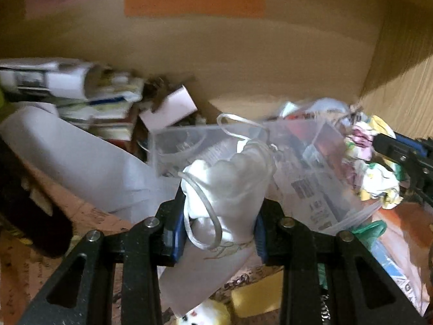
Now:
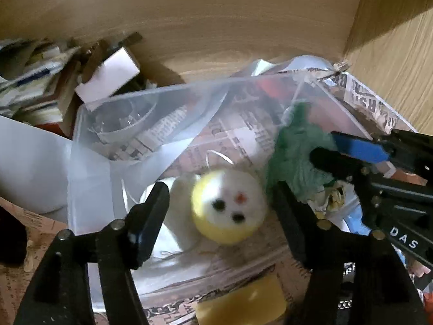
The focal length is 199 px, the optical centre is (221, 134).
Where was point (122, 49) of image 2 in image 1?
[183, 88]
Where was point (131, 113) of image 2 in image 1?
[185, 141]
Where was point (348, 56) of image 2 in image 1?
[363, 98]
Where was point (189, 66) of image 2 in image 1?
[230, 104]
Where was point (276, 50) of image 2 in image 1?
[303, 94]
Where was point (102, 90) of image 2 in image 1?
[165, 120]
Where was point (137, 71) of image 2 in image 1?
[195, 108]
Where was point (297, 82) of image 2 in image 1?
[319, 123]
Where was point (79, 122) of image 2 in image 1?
[152, 144]
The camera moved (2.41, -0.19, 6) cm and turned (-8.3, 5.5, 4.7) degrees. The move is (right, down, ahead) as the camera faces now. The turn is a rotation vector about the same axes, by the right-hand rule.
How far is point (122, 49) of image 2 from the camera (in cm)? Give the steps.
Match in image 1: (183, 88)
Lens distortion: too large to triangulate
Estimated depth: about 17.0 cm
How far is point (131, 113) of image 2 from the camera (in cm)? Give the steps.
Match in image 1: (185, 141)
Lens distortion: too large to triangulate
Estimated depth: about 18.9 cm
